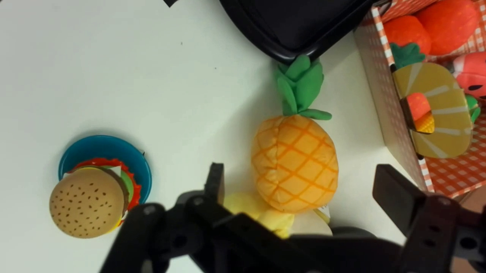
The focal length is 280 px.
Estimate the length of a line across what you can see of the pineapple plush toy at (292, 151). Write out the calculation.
Physical size ≈ 14.8 cm
Endpoints: (281, 65), (301, 211)
Size in pixels = √((301 − 281)² + (211 − 65)²) = 147 px
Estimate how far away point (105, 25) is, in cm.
28.5
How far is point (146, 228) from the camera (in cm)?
9.7
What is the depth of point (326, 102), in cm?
31.9
